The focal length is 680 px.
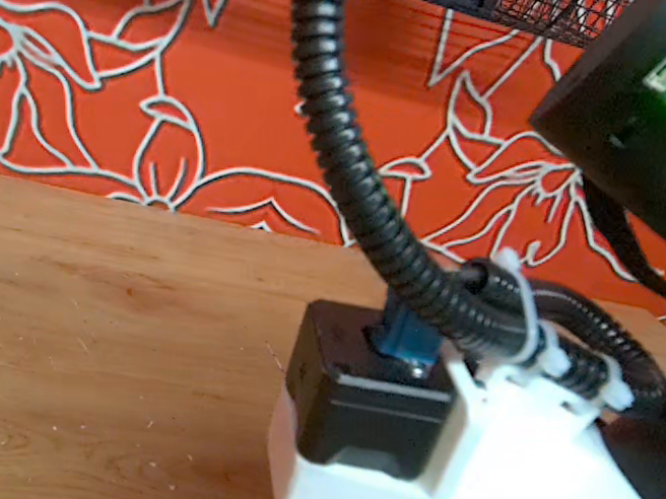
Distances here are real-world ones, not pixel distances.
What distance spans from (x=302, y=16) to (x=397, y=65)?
605mm

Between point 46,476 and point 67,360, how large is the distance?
0.320 feet

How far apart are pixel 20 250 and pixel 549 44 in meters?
0.553

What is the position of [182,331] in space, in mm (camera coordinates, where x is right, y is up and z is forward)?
(-121, -61, 537)

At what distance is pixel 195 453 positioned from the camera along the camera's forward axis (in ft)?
1.428

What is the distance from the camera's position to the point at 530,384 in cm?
18.8

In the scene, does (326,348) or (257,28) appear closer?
(326,348)

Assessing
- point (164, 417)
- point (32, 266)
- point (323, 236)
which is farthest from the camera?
point (323, 236)

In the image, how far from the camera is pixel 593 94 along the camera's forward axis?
6.92 inches

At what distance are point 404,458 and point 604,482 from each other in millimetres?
56

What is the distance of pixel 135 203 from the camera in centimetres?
68.0

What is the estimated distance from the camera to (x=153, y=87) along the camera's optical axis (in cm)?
63.1

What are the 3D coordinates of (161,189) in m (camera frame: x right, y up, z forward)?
(-0.176, 0.059, 0.685)

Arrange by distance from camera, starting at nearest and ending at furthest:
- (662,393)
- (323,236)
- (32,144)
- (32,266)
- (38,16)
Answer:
(662,393) < (32,266) < (38,16) < (32,144) < (323,236)

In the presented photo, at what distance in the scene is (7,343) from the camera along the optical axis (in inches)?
17.16

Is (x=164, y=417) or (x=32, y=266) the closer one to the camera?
(x=164, y=417)

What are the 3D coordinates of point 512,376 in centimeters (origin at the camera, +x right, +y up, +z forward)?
(4.0, -2.8, 18.3)

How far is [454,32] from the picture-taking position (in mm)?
718

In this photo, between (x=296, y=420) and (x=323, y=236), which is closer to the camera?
(x=296, y=420)

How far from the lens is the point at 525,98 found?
2.570 feet

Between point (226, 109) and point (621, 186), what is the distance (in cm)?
52.6

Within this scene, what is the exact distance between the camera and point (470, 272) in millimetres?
178

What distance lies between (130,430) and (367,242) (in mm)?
336
